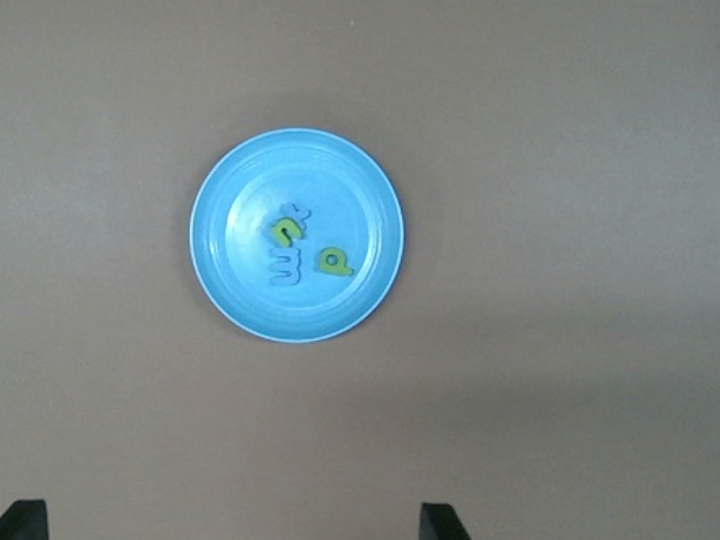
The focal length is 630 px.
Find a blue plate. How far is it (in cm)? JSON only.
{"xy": [297, 227], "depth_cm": 60.2}
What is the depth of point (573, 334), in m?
0.610
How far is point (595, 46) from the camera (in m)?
0.586
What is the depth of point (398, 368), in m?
0.617
